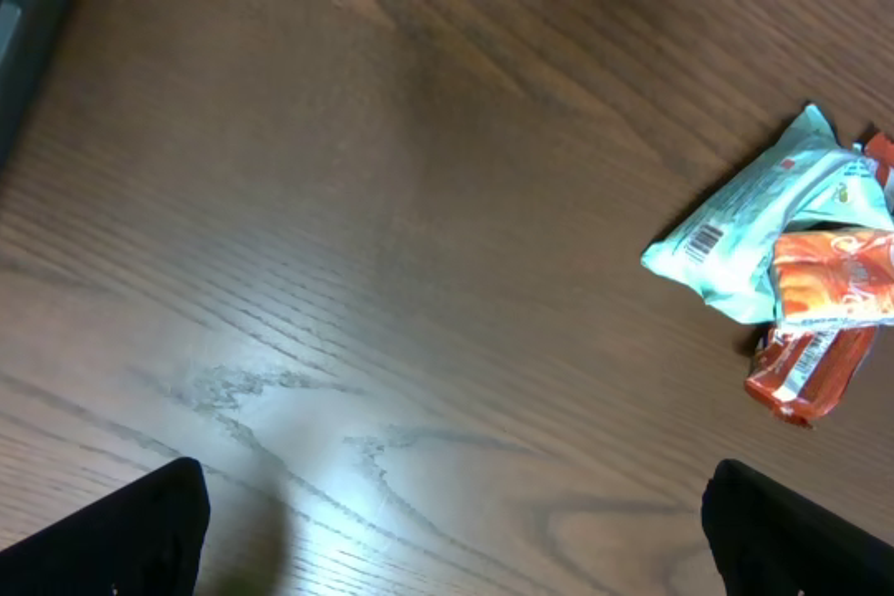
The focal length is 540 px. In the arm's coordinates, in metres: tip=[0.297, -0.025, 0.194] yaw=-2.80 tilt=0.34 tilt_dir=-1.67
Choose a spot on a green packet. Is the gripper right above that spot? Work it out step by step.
Green packet: at (808, 184)
Where the gripper would land: (398, 303)
Offset right in the image: about 0.200 m
Offset up in the image: about 0.065 m
Image right, in the arm's axes = (cos(yaw), sin(yaw)) = (cos(-2.80), sin(-2.80)) = (-0.942, -0.335)
Image up, in the arm's axes = (-sin(yaw), cos(yaw)) = (0.335, -0.942)
Move = offset right * image right + offset up * image up = 0.200 * (-0.942, -0.335) + 0.065 * (0.335, -0.942) = (-0.167, -0.128) m
New position = tip + move = (0.297, -0.025) + (-0.167, -0.128) = (0.130, -0.153) m
Length of the move = sqrt((-0.167)^2 + (-0.128)^2) = 0.210 m
Lined up (within 0.02 m)? 0.210 >= 0.02, so no
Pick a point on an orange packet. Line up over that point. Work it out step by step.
Orange packet: at (805, 370)
Where the gripper would land: (398, 303)
Offset right in the image: about 0.224 m
Offset up in the image: about -0.035 m
Image right, in the arm's axes = (cos(yaw), sin(yaw)) = (cos(-2.80), sin(-2.80)) = (-0.942, -0.335)
Image up, in the arm's axes = (-sin(yaw), cos(yaw)) = (0.335, -0.942)
Move = offset right * image right + offset up * image up = 0.224 * (-0.942, -0.335) + (-0.035) * (0.335, -0.942) = (-0.223, -0.042) m
New position = tip + move = (0.297, -0.025) + (-0.223, -0.042) = (0.074, -0.067) m
Length of the move = sqrt((-0.223)^2 + (-0.042)^2) = 0.227 m
Lined up before moving (within 0.02 m)? 0.227 >= 0.02, so no
